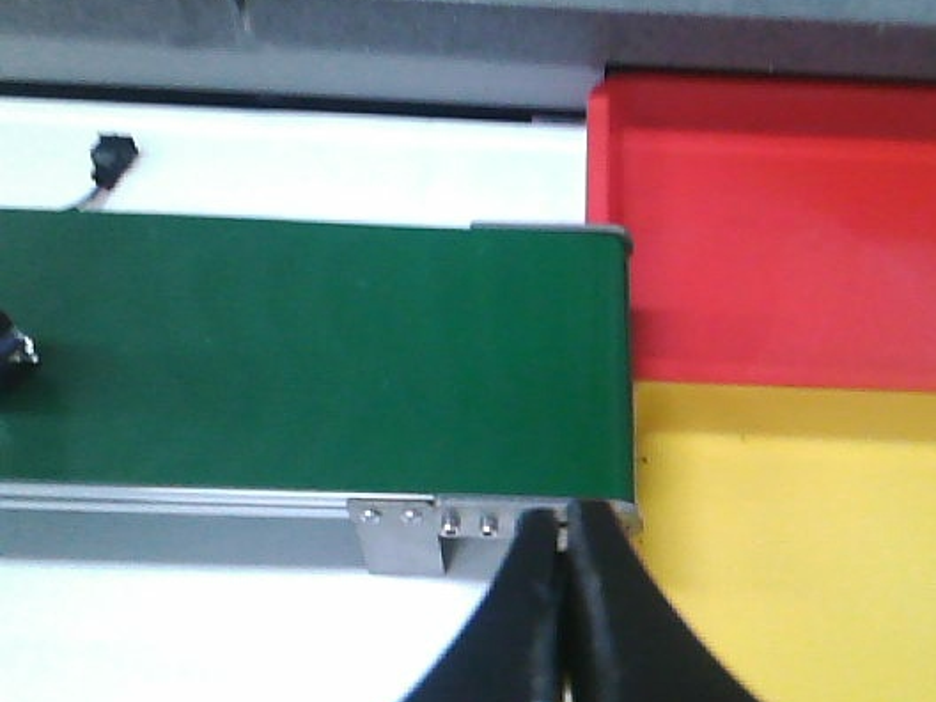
Would lining up on the yellow tray @ (887,571) mean heading right? Reply YES or NO. -> YES
How far ahead along the tool axis is the yellow tray @ (887,571) from the TCP? -> 23.4 centimetres forward.
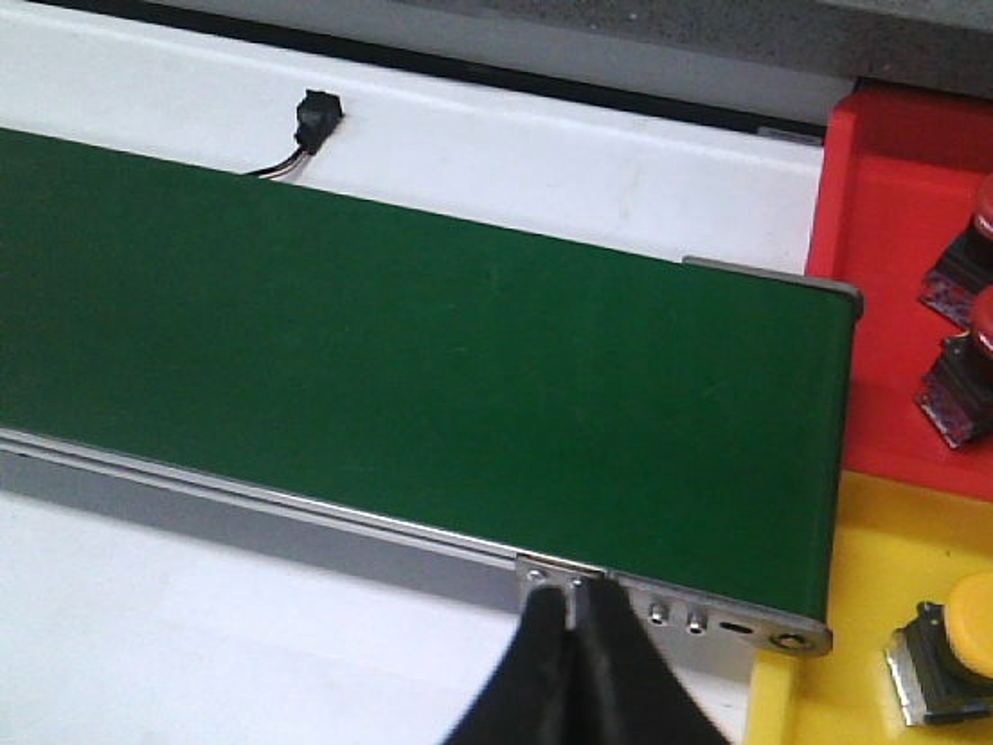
Would lining up on the yellow tray @ (819,740) mean heading right? Reply YES or NO. -> YES
How far ahead along the tool axis is the yellow tray @ (819,740) from the TCP? -> 18.2 centimetres forward.
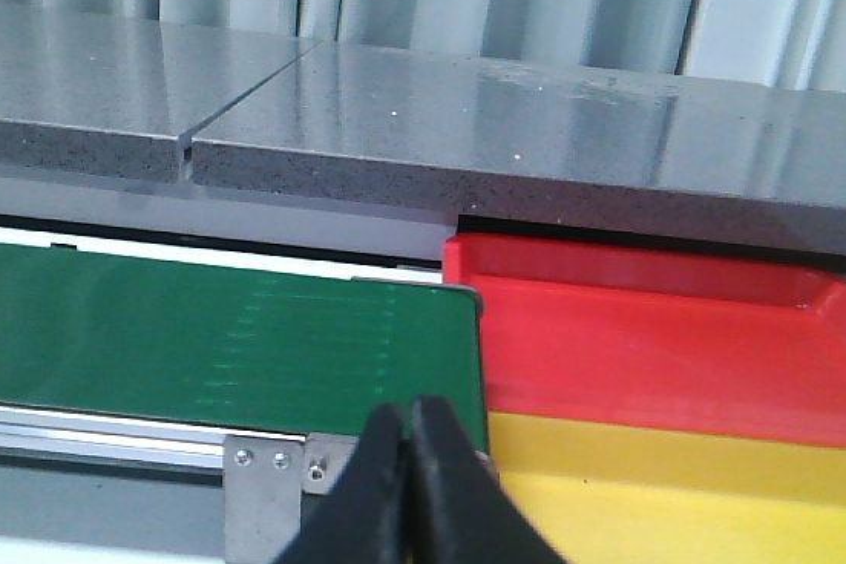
Would lining up on the yellow tray @ (701,532) mean heading right? Reply YES or NO. -> YES
How far ahead along the tool axis is the yellow tray @ (701,532) from the TCP? -> 20.5 centimetres forward.
